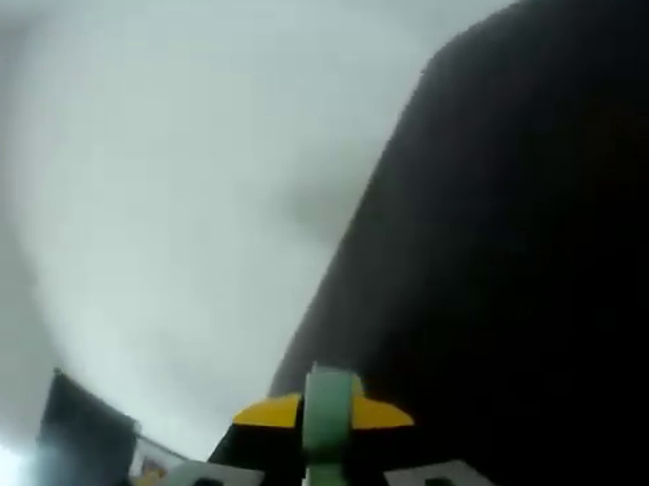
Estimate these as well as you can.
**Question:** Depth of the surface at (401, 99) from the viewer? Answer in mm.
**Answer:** 564 millimeters

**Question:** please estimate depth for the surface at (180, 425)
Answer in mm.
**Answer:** 1489 millimeters

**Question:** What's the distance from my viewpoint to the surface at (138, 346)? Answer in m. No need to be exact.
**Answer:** 1.05 meters

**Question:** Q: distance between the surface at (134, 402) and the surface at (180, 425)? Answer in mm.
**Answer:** 383 millimeters

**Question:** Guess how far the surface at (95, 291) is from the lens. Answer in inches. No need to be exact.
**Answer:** 36 inches

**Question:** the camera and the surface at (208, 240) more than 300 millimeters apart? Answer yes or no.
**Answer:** yes

